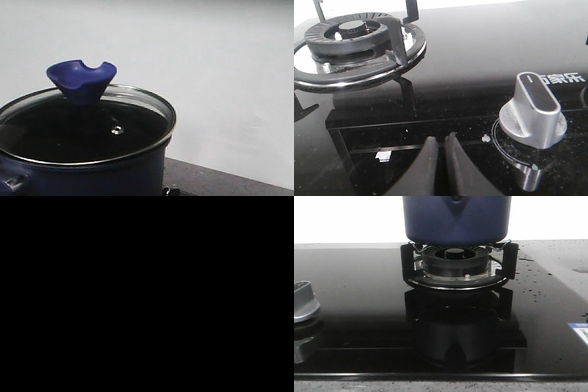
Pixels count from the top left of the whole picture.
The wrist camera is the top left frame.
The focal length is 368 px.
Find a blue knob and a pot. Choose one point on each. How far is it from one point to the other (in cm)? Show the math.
Blue knob: at (82, 80), depth ≈ 32.7 cm
Pot: at (87, 192), depth ≈ 27.9 cm
Offset in the image plane ≈ 9.3 cm
Depth offset = 32.7 - 27.9 = 4.8 cm
Straight-line distance = √(offset in the image plane² + depth offset²) = √(9.3² + 4.8²) = 10.5 cm
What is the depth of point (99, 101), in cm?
36.5
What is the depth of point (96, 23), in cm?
60.6
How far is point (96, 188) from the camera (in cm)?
27.9
